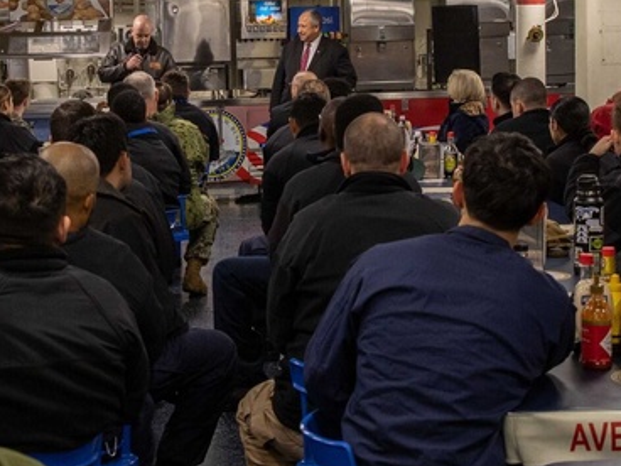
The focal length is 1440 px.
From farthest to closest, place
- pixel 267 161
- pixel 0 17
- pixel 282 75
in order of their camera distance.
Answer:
pixel 0 17
pixel 282 75
pixel 267 161

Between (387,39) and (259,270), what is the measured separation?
13.3 meters

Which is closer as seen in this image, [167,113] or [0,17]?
[167,113]

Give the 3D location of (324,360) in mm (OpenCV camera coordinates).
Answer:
(33, 306, 3485)

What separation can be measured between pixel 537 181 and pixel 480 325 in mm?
427

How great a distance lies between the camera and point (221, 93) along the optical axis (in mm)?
17823

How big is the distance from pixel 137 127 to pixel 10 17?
936 centimetres

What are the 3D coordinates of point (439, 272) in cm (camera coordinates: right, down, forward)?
(29, 9, 331)

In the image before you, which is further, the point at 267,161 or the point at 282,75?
the point at 282,75

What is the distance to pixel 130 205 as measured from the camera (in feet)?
18.0

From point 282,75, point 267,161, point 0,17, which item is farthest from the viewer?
point 0,17

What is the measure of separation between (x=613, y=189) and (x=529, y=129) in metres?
3.04

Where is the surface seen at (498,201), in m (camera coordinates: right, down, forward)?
(0.44, -0.07, 3.43)

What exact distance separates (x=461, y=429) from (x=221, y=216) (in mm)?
10534

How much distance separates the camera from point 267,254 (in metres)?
7.08

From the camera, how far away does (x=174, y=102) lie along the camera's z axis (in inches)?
416

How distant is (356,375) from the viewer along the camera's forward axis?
3425 mm

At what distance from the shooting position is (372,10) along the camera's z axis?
19481 mm

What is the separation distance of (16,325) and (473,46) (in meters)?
16.8

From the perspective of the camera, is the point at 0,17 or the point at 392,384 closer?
the point at 392,384

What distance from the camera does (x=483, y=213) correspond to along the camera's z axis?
11.4ft

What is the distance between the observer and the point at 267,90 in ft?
61.9

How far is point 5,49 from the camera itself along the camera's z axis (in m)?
17.3
